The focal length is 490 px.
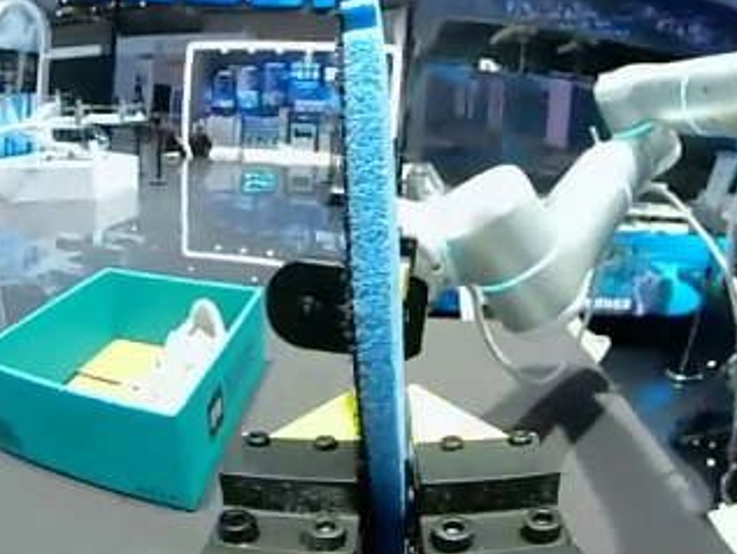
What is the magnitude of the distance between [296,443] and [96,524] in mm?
510

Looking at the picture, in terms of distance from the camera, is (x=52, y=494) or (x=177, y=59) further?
(x=177, y=59)

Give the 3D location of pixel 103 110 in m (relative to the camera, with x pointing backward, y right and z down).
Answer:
(-5.947, -3.804, -2.191)

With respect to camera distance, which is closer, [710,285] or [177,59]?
[710,285]

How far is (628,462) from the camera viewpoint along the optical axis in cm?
58.9

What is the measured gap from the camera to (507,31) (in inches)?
96.16

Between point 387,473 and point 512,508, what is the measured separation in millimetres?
22

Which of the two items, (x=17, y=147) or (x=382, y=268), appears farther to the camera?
(x=17, y=147)

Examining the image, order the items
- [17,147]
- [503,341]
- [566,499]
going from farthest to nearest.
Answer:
[17,147] > [503,341] > [566,499]

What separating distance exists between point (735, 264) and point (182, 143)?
6512 millimetres

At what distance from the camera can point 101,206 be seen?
180.95 inches

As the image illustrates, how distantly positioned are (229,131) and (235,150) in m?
0.284

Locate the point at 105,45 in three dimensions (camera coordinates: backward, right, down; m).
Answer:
(-5.736, -3.849, -3.118)

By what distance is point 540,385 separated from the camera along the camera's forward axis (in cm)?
80.7

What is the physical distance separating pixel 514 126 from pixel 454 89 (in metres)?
0.425

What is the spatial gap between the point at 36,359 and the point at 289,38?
6.383 m

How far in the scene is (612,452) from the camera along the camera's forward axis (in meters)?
0.613

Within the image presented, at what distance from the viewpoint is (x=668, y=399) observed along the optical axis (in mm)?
2069

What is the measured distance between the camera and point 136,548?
16.33 inches

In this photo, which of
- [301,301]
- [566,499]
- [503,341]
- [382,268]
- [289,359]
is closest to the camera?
[382,268]

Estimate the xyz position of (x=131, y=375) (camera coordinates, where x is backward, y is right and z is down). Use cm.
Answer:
(-71.7, -38.0, 16.7)

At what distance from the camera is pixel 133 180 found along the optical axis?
17.794 feet

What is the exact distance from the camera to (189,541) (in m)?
0.442
